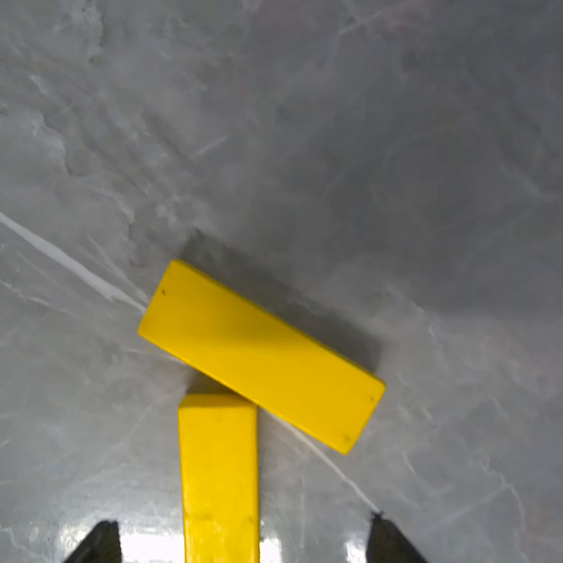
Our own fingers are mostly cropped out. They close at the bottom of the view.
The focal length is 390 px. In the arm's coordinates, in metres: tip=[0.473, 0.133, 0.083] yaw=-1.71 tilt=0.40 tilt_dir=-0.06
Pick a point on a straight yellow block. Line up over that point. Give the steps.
Straight yellow block: at (219, 463)
Spot straight below the gripper: (234, 455)
Gap right in the image ≈ -0.006 m
Gap up in the image ≈ -0.004 m
Image right, in the arm's axes = (cos(yaw), sin(yaw)) = (cos(-1.71), sin(-1.71)) = (-0.139, -0.990)
Image up, in the arm's axes = (-sin(yaw), cos(yaw)) = (0.990, -0.139)
Move = gap right × image right + gap up × image up = -0.006 × (-0.139, -0.990) + (-0.004) × (0.990, -0.139) = (-0.003, 0.006) m
New position = tip + move = (0.473, 0.133) + (-0.003, 0.006) = (0.470, 0.139) m
Distance to move = √((-0.003)² + 0.006²) = 0.007 m
Lined up to begin with (within 0.02 m)? 0.007 < 0.02, so yes
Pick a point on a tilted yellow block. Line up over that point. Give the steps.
Tilted yellow block: at (259, 354)
Spot straight below the gripper: (234, 455)
Gap right in the image ≈ 0.009 m
Gap up in the image ≈ 0.036 m
Image right, in the arm's axes = (cos(yaw), sin(yaw)) = (cos(-1.71), sin(-1.71)) = (-0.139, -0.990)
Image up, in the arm's axes = (-sin(yaw), cos(yaw)) = (0.990, -0.139)
Move = gap right × image right + gap up × image up = 0.009 × (-0.139, -0.990) + 0.036 × (0.990, -0.139) = (0.034, -0.014) m
New position = tip + move = (0.473, 0.133) + (0.034, -0.014) = (0.507, 0.119) m
Distance to move = √(0.034² + (-0.014)²) = 0.037 m
Lined up to begin with (within 0.02 m)? 0.037 ≥ 0.02, so no
